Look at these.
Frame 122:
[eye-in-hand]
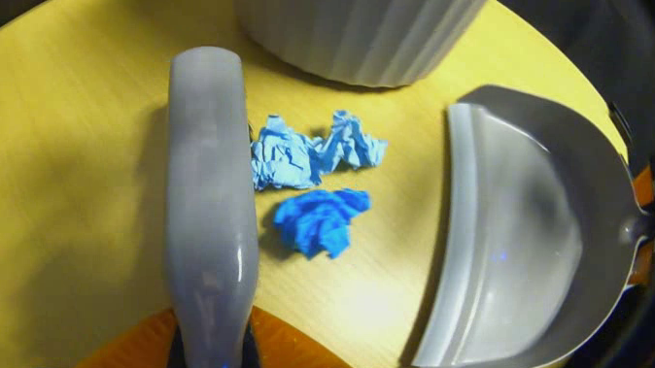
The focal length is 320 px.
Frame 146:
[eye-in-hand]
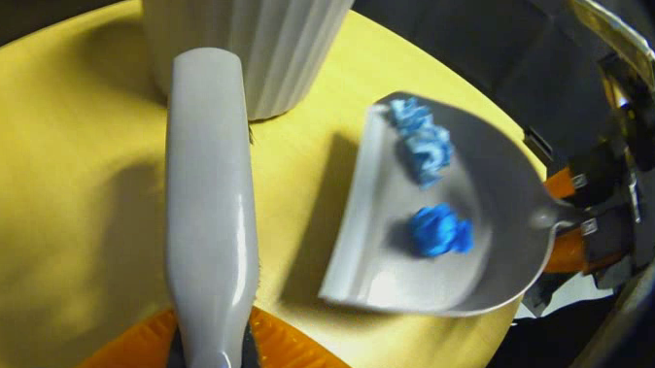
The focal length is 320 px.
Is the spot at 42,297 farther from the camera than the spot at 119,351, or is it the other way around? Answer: The spot at 42,297.
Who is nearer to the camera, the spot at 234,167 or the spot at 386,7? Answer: The spot at 234,167.
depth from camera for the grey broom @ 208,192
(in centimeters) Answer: 10.3 cm.
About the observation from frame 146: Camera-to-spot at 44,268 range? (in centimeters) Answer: 15.5 cm.
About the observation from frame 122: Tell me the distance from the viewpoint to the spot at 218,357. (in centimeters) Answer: 8.9 cm.
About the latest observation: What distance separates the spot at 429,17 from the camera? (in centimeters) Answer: 51.3 cm.
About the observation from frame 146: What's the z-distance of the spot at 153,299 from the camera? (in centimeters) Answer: 18.4 cm.
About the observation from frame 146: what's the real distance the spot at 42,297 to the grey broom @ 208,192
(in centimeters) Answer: 19.2 cm.
